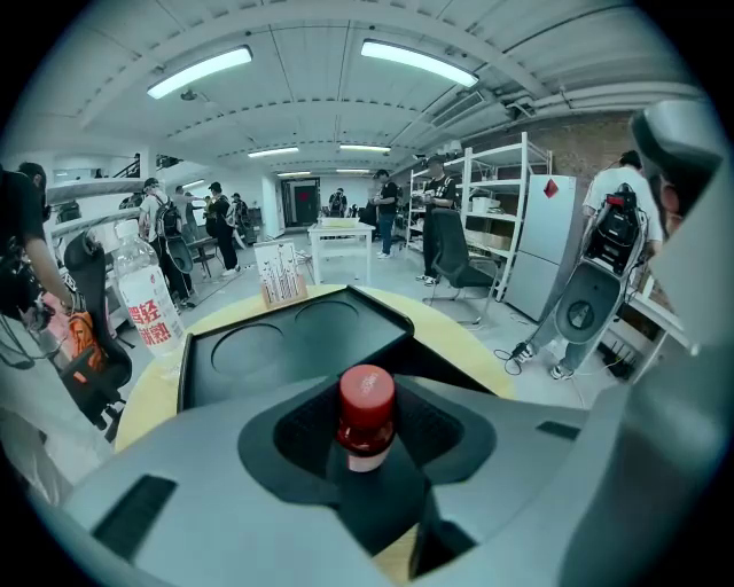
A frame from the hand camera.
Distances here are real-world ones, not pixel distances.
Give me the direct distance from the spot at <255, 178> to the spot at <302, 225>.
2.2 m
Give me the direct distance from the spot at <254, 178> to the spot at <485, 216>.
6.1 m
Give me the direct distance from the spot at <319, 228> to the spot at <457, 231>.
1.1 m
Which one is farther, camera-wise: the spot at <254, 178> or the spot at <485, 216>?
The spot at <254, 178>
The spot at <255, 178> farther than the spot at <319, 228> by?
2.8 m
Which is nearer to us in this shot, the spot at <286, 372> or the spot at <302, 225>?
The spot at <286, 372>
Let me know the depth of the spot at <457, 231>.
1.2 m
